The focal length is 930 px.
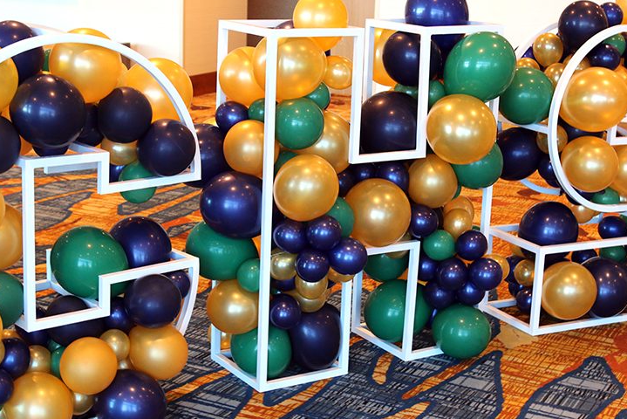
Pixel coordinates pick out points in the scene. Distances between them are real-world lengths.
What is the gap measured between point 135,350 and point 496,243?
8.75 ft

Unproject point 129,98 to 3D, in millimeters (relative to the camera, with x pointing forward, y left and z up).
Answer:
(2686, 531, 321)

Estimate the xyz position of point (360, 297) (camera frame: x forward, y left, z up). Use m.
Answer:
(3.75, -0.19, -0.35)

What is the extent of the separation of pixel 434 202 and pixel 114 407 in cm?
135

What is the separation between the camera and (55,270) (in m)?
2.78

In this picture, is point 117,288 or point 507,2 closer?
point 117,288

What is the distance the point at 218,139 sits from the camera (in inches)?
124

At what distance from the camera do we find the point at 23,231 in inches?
101

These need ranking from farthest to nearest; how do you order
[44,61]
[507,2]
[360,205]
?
[507,2]
[360,205]
[44,61]

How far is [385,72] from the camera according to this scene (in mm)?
3479

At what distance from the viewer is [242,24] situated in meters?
3.12

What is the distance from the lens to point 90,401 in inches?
110

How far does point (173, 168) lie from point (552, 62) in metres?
1.77

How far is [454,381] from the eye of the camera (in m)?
3.33

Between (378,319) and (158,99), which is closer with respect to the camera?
(158,99)

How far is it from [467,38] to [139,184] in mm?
1224

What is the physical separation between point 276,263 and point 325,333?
1.07 feet

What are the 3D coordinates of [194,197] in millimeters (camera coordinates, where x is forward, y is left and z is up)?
(5820, 745, 74)

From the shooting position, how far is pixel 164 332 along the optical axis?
2.88m

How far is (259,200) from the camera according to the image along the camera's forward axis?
3.05m

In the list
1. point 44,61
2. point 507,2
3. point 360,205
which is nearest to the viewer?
point 44,61

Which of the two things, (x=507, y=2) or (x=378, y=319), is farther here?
(x=507, y=2)

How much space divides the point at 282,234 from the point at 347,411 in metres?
0.62
